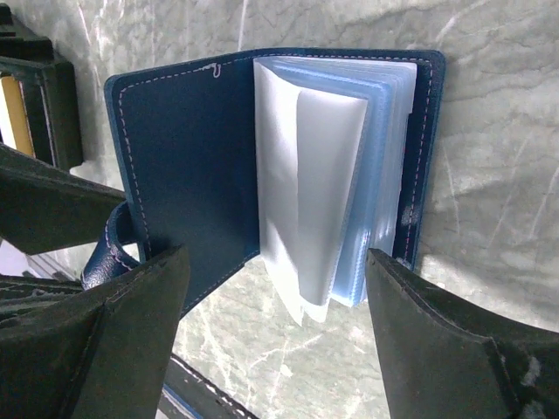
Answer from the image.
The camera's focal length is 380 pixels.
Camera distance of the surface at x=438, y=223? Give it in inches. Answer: Around 5.6 in
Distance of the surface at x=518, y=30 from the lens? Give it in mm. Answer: Around 106 mm
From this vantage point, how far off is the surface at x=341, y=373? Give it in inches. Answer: Around 8.4 in
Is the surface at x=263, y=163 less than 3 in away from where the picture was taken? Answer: No
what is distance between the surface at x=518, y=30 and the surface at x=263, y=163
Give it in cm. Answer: Around 9.6 cm
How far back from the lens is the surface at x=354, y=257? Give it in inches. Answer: Around 5.6 in
